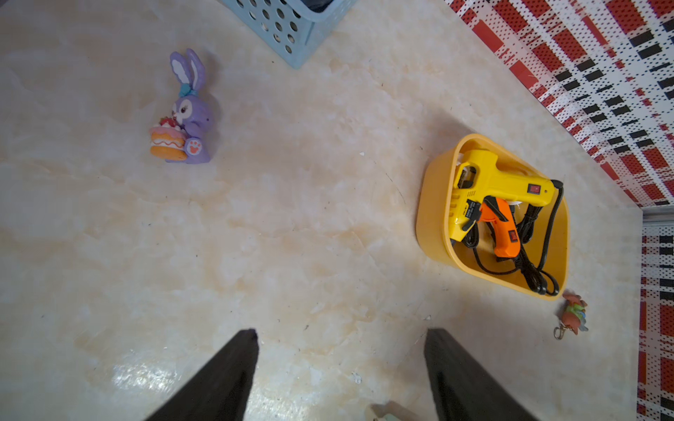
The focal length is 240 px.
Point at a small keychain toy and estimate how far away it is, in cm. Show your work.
Pixel: (176, 136)
Endpoints: (178, 161), (190, 48)
Span in pixels = sqrt((190 - 178)^2 + (161 - 48)^2) = 114 px
Actual span ≈ 9.0 cm
Distance from the camera = focal length * actual span / span in pixels = 240 * 9.0 / 114 = 18.9 cm
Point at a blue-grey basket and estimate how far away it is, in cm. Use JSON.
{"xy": [291, 28], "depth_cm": 22.1}
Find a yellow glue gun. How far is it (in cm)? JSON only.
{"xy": [481, 181], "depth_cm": 27.4}
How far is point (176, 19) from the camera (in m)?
0.23
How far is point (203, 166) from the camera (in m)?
0.23
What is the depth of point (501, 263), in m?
0.36
